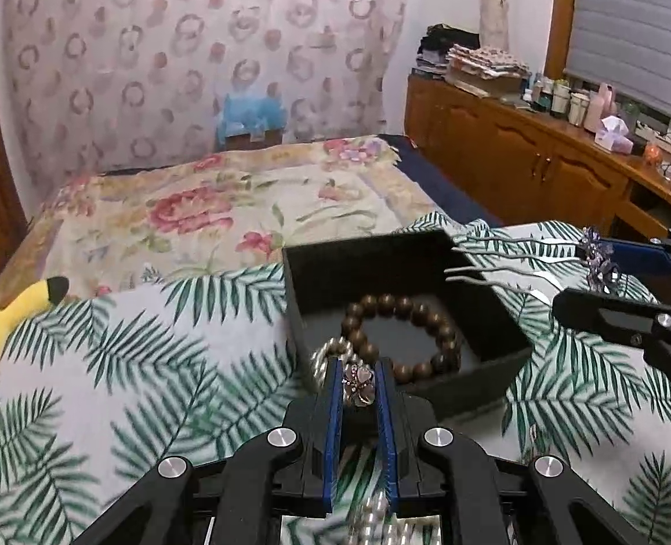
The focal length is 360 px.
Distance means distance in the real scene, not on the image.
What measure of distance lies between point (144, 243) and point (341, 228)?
53.0cm

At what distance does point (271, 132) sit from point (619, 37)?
1.885m

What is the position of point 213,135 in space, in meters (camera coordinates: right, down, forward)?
(-0.697, -0.770, 1.839)

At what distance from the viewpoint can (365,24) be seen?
1.675 m

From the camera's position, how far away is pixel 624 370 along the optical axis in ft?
0.746

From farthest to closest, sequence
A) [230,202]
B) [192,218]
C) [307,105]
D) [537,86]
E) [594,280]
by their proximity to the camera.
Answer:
[307,105] → [537,86] → [230,202] → [192,218] → [594,280]

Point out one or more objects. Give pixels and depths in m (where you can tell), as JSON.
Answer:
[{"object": "black box", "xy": [494, 344], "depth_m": 0.219}, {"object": "small flower-shaped brooch", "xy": [359, 382], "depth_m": 0.126}, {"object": "leaf-print cloth", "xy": [129, 378], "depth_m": 0.221}, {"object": "brown bead bracelet", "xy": [407, 335]}]

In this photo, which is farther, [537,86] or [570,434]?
[537,86]

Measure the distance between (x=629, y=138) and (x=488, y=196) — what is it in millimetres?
771

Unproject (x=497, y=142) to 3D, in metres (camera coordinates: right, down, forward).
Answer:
(0.740, -0.610, 1.456)

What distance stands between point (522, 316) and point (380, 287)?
0.130 meters

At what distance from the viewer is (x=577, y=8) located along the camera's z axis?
1.129m

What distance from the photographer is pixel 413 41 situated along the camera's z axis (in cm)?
184.4

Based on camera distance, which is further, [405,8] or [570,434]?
[405,8]

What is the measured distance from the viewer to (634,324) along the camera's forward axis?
9.8 centimetres

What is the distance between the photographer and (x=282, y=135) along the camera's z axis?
1898 millimetres

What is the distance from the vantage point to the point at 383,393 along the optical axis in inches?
3.90

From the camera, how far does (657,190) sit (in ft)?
2.561
